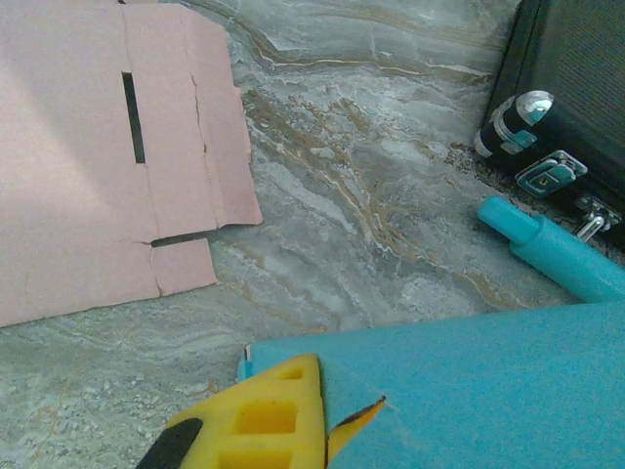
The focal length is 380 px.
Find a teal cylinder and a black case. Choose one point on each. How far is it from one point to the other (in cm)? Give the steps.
Teal cylinder: at (557, 259), depth ≈ 25.4 cm
Black case: at (576, 78), depth ≈ 25.9 cm
Gap across the image ≈ 12.4 cm
Depth gap = 25.9 - 25.4 = 0.5 cm
Total distance = √(gap across the image² + depth gap²) = √(12.4² + 0.5²) = 12.4 cm
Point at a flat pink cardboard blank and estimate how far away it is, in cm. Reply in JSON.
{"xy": [88, 166], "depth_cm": 18.4}
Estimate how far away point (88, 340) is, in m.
0.177
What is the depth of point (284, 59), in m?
0.268
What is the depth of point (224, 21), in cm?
26.2
